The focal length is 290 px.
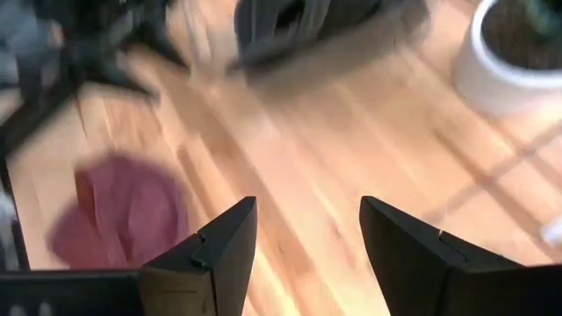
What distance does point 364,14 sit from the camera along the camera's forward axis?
9.57 inches

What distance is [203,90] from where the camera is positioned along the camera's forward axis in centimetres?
40.7

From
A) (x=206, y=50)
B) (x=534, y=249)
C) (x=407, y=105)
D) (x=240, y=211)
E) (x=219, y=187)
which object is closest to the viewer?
(x=240, y=211)

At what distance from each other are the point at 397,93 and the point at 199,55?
0.286 m

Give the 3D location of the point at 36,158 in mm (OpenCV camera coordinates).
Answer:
(-445, -1, 499)

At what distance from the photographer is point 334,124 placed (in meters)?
0.331

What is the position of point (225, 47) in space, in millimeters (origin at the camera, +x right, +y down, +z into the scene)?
(-89, -161, 409)

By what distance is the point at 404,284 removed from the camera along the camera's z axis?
0.074m

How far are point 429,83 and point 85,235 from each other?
47.1 cm

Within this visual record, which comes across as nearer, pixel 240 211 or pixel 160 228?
pixel 240 211

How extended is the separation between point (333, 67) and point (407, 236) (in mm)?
303

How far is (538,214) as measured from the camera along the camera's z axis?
0.249 m

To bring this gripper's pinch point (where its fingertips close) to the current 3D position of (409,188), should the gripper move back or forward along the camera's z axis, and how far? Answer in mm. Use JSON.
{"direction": "forward", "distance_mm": 181}

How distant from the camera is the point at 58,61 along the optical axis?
0.247m

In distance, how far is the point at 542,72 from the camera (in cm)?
20.9

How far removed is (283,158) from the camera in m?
0.345

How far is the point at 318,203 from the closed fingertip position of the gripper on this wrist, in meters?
0.214

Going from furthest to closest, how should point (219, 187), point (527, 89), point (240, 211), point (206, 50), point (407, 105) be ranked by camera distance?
point (206, 50), point (219, 187), point (407, 105), point (527, 89), point (240, 211)

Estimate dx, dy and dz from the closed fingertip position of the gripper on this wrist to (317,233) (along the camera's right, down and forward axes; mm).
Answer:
(23, 63, 204)

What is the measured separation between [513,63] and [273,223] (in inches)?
10.57

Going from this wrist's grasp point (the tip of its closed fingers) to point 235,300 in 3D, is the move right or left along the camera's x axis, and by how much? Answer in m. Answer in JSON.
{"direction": "left", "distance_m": 0.024}

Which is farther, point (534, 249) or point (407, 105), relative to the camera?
point (407, 105)

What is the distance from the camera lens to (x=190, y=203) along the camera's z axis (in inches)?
14.77

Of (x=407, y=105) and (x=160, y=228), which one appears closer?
(x=407, y=105)

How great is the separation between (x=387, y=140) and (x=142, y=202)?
1.067 ft

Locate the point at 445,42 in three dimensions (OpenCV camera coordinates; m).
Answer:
(0.173, -0.127, 0.306)

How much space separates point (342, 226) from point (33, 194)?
52.6cm
